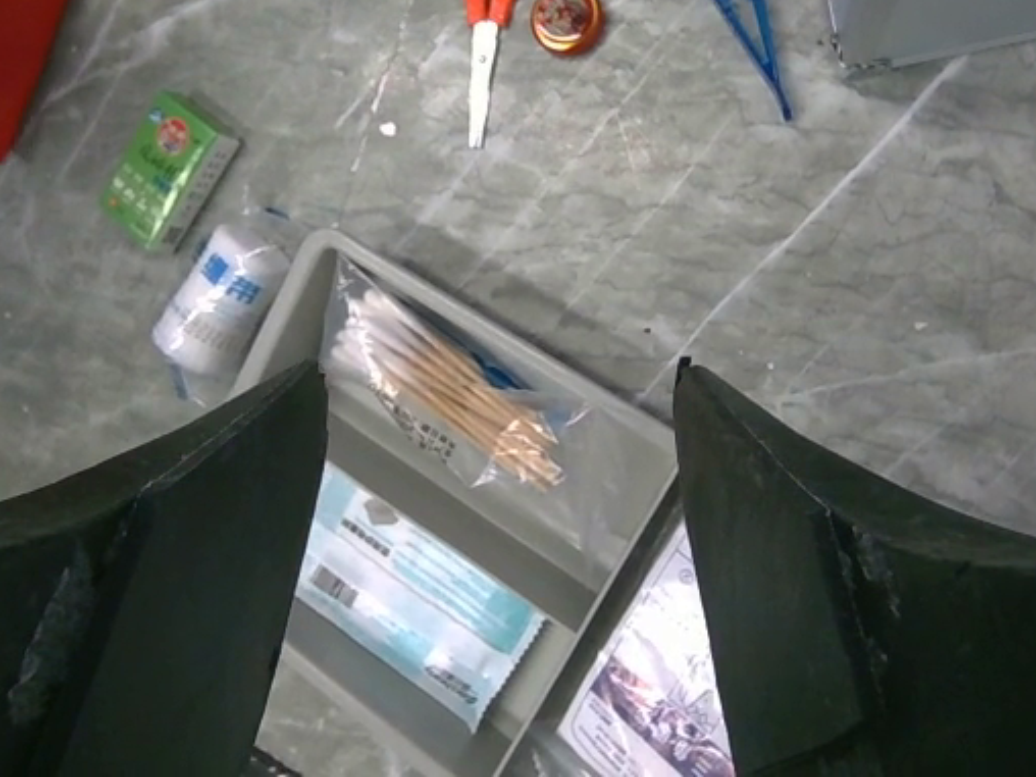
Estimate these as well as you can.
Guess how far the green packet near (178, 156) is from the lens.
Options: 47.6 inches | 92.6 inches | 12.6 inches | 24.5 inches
12.6 inches
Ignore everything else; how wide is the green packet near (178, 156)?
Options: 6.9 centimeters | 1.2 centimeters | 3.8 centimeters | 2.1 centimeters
3.8 centimeters
